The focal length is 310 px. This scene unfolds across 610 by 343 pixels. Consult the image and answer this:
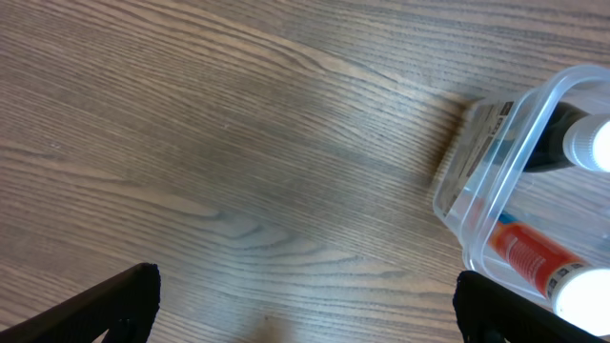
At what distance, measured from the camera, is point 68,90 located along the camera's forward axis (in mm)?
269

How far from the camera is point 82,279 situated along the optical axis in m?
0.30

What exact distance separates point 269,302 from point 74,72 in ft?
0.89

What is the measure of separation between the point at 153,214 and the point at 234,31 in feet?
0.59

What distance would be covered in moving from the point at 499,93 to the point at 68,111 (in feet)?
1.23

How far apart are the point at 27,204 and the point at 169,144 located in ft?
0.51

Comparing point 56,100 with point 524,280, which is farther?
point 56,100

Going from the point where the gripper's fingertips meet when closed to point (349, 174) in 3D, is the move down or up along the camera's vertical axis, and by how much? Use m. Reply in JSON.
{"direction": "up", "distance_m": 0.031}

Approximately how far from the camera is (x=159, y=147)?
0.28m

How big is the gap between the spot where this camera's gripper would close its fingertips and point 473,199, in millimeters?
150

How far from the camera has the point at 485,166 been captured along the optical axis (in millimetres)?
196

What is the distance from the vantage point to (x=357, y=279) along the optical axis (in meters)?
0.29

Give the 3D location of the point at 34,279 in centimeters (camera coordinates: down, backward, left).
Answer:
(10.7, -30.6, 27.1)

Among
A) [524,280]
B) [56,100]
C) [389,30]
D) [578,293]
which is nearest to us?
[578,293]

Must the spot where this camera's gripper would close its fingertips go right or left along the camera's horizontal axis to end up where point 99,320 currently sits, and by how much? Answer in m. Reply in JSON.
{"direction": "left", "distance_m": 0.046}

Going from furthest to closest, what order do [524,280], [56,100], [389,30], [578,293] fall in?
[56,100]
[389,30]
[524,280]
[578,293]

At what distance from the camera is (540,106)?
16.6 cm

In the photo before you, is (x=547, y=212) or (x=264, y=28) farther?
(x=547, y=212)

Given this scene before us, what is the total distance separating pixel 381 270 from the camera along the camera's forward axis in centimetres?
29.1

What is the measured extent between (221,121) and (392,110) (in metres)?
0.15

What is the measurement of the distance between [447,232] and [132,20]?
330 millimetres

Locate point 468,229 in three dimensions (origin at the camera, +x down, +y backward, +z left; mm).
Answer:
(36, -194, -103)

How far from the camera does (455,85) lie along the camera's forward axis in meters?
0.26

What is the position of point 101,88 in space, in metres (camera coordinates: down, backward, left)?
(-0.073, -0.268, 0.178)

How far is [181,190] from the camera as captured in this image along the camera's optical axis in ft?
0.93

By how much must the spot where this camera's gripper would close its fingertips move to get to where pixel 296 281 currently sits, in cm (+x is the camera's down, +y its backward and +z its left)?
(7.1, -20.1, 0.8)

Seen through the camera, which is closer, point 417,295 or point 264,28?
point 264,28
